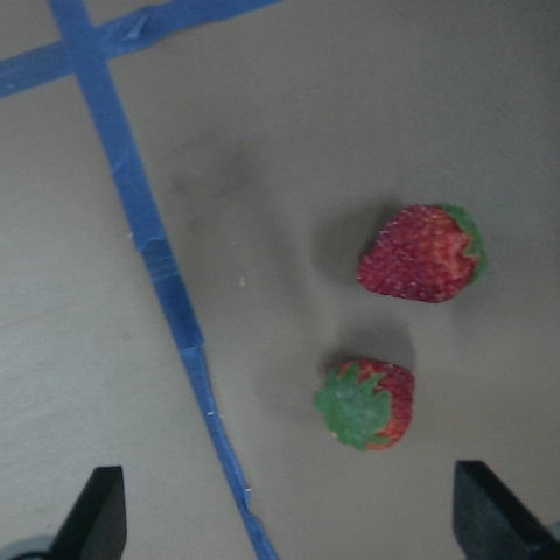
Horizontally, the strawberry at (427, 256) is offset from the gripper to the right.
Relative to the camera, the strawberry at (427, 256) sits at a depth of 16 cm.
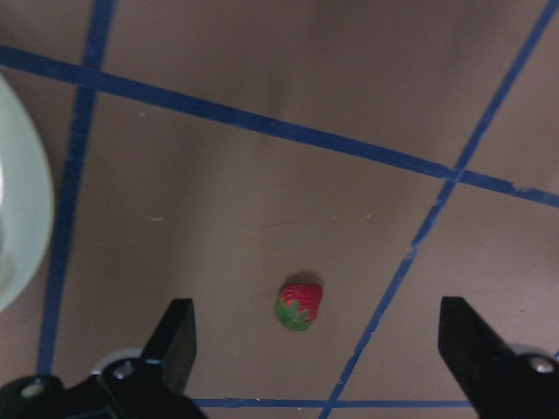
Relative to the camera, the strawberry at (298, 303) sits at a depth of 30 cm.
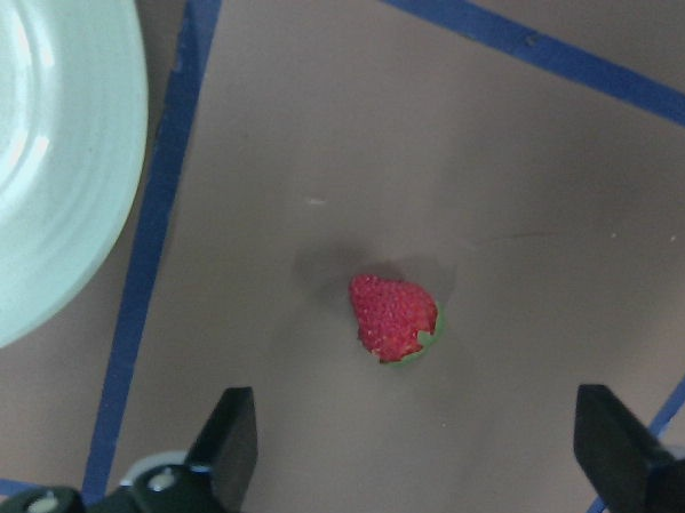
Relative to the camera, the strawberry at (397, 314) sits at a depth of 19 cm.
